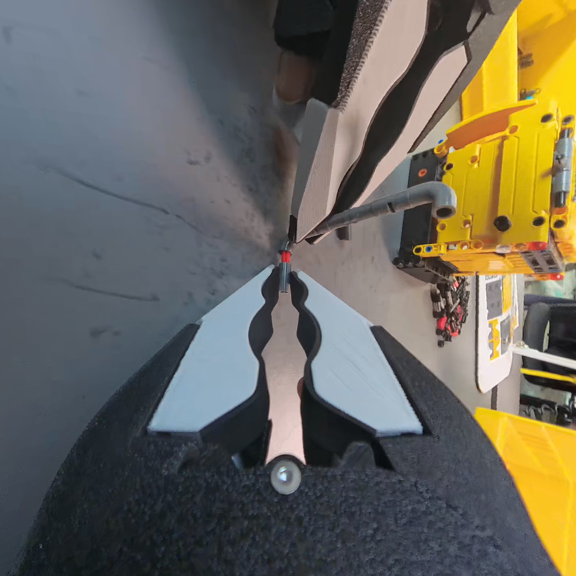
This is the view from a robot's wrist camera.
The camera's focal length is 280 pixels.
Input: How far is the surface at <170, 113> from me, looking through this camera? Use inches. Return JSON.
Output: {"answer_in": 4.8}
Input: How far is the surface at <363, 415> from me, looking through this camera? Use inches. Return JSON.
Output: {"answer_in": 2.6}
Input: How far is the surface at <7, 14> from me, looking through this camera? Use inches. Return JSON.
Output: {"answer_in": 3.6}
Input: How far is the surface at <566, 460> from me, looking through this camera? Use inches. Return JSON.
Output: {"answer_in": 12.4}
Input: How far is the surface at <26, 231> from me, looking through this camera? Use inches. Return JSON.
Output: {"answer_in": 3.6}
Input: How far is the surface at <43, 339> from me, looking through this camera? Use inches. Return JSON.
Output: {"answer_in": 3.7}
